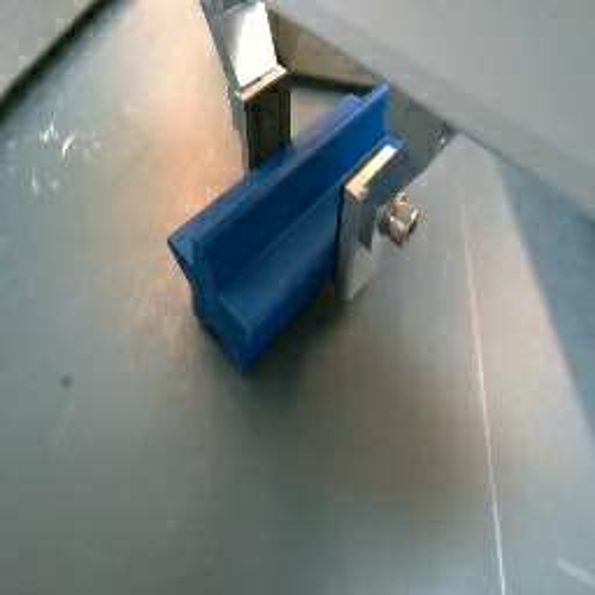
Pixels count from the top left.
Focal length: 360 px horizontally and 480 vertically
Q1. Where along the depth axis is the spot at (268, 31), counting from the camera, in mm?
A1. The distance between the lens and the spot at (268, 31) is 140 mm.

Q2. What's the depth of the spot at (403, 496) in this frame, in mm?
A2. From the lens, the spot at (403, 496) is about 113 mm away.

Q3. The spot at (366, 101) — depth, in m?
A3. Measured from the camera, the spot at (366, 101) is 0.163 m away.

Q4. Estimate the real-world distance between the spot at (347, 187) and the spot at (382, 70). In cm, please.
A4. The spot at (347, 187) and the spot at (382, 70) sit about 4.5 cm from each other.

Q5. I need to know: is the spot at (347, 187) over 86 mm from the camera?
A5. Yes.

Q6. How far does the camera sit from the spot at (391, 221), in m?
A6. The spot at (391, 221) has a depth from the camera of 0.120 m.

